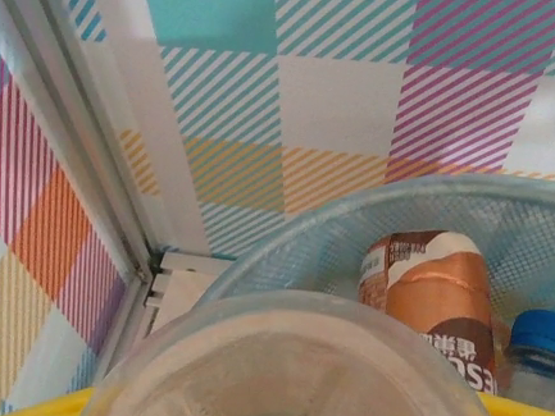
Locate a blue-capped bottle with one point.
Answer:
(545, 338)

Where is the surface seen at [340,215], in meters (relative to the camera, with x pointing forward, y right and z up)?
(0.230, 0.029, -0.004)

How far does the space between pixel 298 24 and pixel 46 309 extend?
0.310 meters

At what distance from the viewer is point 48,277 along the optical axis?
1.393 feet

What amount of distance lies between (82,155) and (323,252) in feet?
0.907

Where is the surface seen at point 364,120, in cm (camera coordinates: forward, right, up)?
(38.4, 6.6, 6.6)

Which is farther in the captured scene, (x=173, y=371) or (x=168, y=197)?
(x=168, y=197)

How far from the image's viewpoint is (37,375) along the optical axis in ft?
1.383

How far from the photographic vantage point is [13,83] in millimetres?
355

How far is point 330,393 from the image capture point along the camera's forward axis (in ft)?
0.249

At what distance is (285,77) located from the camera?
0.367 meters

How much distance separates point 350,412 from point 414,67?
30.5 centimetres

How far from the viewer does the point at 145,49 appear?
1.216 feet

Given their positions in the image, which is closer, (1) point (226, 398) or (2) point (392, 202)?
(1) point (226, 398)

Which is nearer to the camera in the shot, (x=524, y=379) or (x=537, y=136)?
(x=524, y=379)

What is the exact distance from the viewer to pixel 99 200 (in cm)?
47.4

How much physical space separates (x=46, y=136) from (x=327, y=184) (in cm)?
23.5

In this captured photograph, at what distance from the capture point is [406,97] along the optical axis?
1.181 feet
